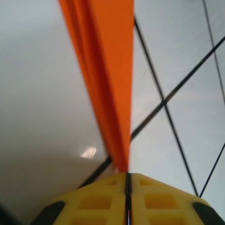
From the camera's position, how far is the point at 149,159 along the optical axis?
0.115 meters

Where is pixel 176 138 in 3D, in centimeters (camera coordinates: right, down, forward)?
(4.7, 1.9, 13.5)

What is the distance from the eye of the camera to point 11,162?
0.067 meters

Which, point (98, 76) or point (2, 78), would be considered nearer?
point (2, 78)

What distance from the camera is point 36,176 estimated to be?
73mm

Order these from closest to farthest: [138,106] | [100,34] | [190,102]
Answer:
[100,34], [138,106], [190,102]

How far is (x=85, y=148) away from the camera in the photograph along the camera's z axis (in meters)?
0.086

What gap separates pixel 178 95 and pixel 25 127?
105 millimetres

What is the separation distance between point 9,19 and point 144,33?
71 mm

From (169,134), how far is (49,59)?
0.092 metres

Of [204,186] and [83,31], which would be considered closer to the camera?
[83,31]

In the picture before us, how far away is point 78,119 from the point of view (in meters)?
0.083

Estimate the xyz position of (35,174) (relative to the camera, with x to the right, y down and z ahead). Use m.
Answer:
(-0.029, 0.023, 0.072)

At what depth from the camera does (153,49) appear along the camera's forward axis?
0.116 m

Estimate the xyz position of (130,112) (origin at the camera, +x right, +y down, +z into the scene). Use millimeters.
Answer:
(10, 0, 101)

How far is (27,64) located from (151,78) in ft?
0.233

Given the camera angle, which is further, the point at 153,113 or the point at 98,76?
the point at 153,113

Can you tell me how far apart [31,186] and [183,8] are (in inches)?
5.92

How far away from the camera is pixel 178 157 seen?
13.7 centimetres

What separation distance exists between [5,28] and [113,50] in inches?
1.80

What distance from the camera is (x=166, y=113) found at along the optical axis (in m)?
0.126

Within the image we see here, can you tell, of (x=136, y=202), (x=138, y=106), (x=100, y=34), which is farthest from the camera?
(x=138, y=106)

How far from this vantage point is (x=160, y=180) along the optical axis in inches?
4.83
